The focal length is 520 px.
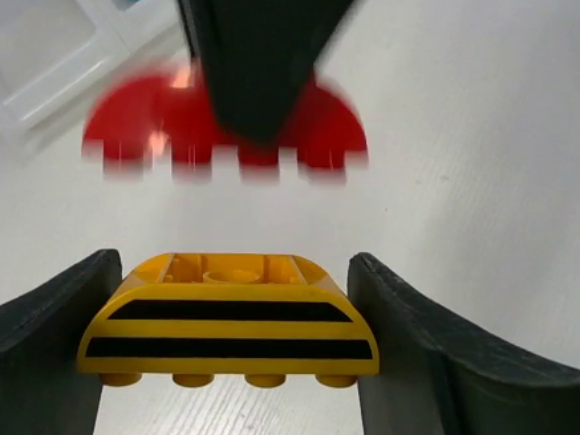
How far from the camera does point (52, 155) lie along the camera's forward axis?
409mm

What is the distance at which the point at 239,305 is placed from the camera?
0.104m

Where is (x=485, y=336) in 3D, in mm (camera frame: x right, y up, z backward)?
(33, -20, -91)

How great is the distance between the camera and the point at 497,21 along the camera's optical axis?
37.7cm

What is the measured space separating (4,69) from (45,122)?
88 millimetres

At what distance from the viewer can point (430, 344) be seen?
0.280ft

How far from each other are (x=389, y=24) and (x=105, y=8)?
8.45 inches

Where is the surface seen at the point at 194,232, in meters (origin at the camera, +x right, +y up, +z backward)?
(-0.067, -0.011, -0.357)

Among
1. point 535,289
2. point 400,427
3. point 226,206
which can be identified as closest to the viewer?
point 400,427

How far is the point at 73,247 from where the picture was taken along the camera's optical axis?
37.1 centimetres

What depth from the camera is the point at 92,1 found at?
0.369 m

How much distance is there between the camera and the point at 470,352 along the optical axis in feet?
0.270

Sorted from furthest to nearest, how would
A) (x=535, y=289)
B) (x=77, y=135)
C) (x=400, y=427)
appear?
(x=77, y=135)
(x=535, y=289)
(x=400, y=427)

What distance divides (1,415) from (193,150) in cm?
6.3

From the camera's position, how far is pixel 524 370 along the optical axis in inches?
2.80

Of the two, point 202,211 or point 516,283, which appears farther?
point 202,211

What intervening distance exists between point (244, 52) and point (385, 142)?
26.6cm

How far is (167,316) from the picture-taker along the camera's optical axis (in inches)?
4.05

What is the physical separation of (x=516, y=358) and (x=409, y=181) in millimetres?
271

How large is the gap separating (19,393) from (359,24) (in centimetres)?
37.7

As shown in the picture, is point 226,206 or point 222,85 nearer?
point 222,85

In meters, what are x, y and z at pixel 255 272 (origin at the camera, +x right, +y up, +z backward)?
(-0.009, -0.014, -0.129)

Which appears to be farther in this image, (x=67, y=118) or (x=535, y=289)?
(x=67, y=118)
